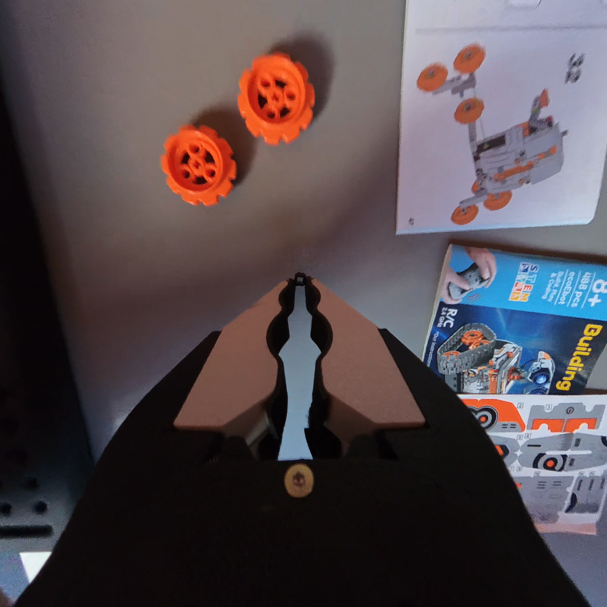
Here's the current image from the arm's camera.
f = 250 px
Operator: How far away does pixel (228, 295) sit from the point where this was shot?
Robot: 16.9 cm
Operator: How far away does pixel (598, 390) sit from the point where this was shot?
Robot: 19.2 cm
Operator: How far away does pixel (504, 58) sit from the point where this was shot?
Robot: 14.0 cm
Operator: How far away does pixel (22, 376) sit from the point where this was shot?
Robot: 15.7 cm
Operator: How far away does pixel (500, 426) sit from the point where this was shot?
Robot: 19.3 cm
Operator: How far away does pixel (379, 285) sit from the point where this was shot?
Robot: 17.0 cm
